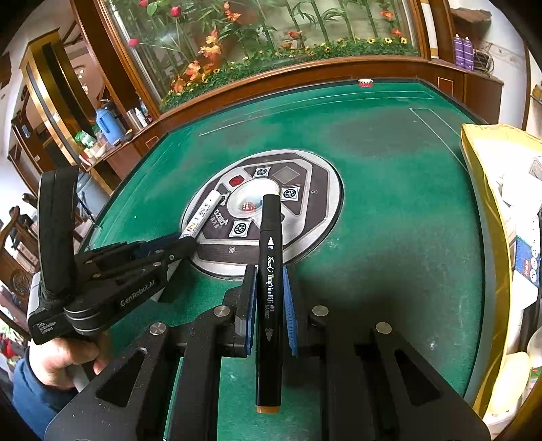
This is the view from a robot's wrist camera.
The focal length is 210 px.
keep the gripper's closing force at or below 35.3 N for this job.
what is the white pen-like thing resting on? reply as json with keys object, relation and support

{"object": "white pen-like thing", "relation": "on", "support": "green table"}

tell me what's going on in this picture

a black gripper with a black pen-shaped object between its jaws is over a green table with a round printed emblem, with a yellow-rimmed bin of items off to the right.

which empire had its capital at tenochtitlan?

the aztec empire

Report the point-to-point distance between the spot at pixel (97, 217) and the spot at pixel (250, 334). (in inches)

approximately 19.0 inches

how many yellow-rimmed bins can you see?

just one

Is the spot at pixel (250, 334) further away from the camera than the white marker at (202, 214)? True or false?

false

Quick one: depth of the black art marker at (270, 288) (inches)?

approximately 3.9 inches

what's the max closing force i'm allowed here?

the closing force has to stay at or below 35.3 N.

